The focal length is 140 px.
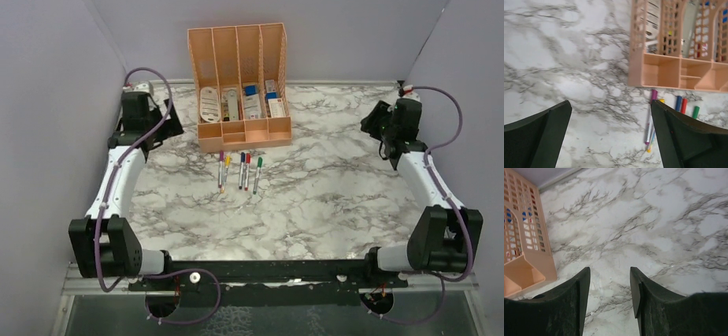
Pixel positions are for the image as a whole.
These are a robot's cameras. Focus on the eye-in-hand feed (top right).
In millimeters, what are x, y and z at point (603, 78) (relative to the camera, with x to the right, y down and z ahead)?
(-32, -19, 332)

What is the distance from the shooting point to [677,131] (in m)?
0.087

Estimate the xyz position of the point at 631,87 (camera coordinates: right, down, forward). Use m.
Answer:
(0.036, 0.004, 0.346)

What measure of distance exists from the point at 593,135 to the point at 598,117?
0.145ft

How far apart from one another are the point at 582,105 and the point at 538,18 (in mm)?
218

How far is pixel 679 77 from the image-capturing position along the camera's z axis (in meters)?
0.277

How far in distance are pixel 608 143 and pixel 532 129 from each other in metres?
0.277

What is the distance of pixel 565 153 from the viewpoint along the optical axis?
12.19 inches

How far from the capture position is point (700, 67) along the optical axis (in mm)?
323

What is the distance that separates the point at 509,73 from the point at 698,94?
474 mm

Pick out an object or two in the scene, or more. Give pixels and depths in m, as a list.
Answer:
- purple-capped pen [649, 122]: 0.347 m
- orange organiser [661, 75]: 0.342 m

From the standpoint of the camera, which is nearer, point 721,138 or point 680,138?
point 721,138

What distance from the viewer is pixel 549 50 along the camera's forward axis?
306mm

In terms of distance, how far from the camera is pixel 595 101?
1.070 ft

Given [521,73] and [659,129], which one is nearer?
[659,129]

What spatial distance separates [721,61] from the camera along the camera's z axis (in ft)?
1.208

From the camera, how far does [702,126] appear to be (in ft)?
0.249

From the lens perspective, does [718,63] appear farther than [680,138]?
Yes
